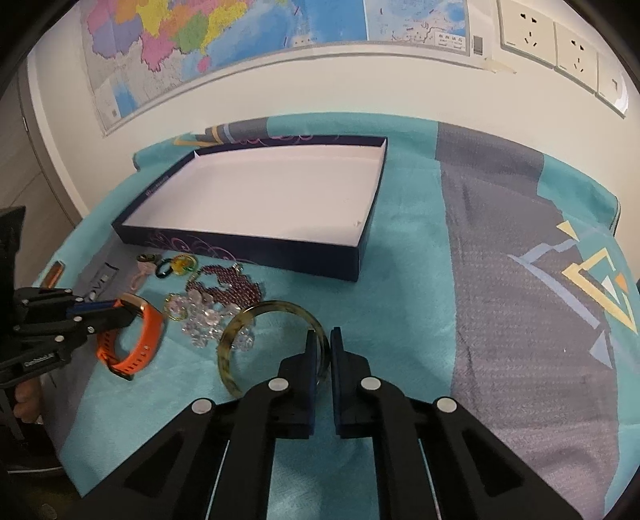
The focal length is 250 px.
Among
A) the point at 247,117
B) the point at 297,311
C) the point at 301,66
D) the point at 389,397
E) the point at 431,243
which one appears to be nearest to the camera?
the point at 389,397

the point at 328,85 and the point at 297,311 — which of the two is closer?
the point at 297,311

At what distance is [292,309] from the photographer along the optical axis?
0.439 ft

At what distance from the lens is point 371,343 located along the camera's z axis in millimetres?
130

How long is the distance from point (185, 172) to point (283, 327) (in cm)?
31.7

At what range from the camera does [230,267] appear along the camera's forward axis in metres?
0.18

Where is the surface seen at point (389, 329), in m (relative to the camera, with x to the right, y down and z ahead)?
(0.039, 0.030, 0.134)

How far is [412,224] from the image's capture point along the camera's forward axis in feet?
0.62

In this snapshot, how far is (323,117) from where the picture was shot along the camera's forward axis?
30.2 cm

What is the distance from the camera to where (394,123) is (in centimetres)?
27.3

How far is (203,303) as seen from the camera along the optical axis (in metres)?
0.15

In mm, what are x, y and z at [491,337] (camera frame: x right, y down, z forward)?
(103, 37, 119)

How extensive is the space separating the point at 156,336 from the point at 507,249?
0.892 feet

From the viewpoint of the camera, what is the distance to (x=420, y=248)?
171mm

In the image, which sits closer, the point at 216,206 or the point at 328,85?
the point at 216,206

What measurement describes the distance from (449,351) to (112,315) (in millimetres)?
237

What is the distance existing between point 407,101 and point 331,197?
198 millimetres
